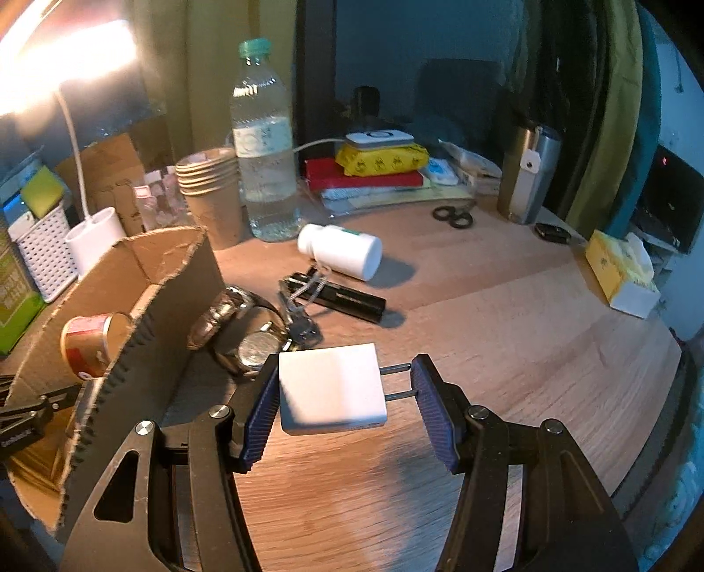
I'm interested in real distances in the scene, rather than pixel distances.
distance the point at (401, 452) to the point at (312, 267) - 182 mm.
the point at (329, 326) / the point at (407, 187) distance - 285 mm.
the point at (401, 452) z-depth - 143 mm.
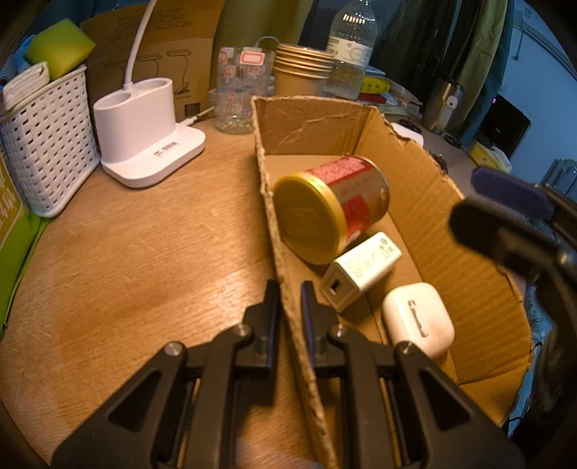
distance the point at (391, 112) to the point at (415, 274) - 457 mm.
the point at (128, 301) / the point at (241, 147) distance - 185 mm.
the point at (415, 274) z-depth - 151 mm.
